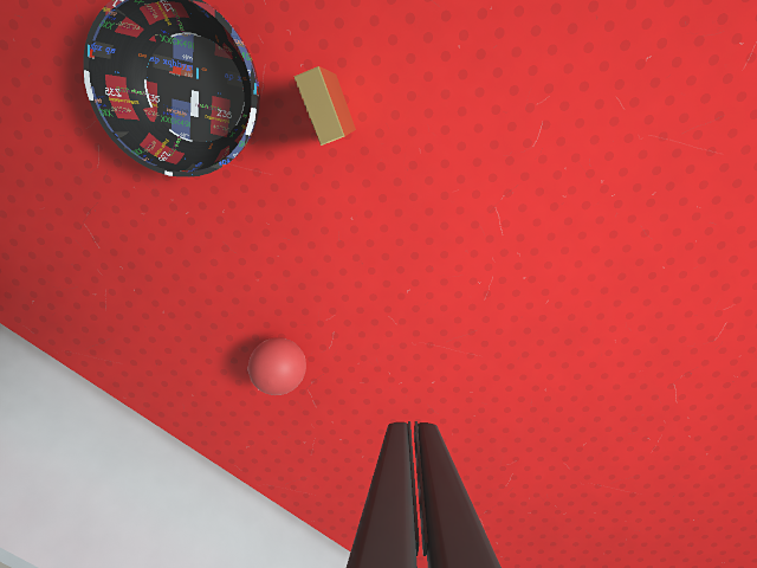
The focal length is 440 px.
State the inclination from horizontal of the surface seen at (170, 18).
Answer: 56 deg
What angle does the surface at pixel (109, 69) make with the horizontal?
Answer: 69 deg
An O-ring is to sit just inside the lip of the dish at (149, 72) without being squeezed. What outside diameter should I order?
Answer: 12 cm
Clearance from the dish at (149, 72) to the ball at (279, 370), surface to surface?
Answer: 17 cm
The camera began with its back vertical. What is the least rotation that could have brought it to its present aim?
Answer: 67 deg
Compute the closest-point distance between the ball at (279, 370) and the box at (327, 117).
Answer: 20 cm
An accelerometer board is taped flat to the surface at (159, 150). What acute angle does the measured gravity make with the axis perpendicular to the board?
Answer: 65 deg
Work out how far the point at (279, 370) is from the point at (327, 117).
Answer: 23 cm
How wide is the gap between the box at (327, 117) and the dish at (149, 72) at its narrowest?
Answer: 4 cm
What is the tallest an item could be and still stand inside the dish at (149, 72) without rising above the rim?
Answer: 4 cm
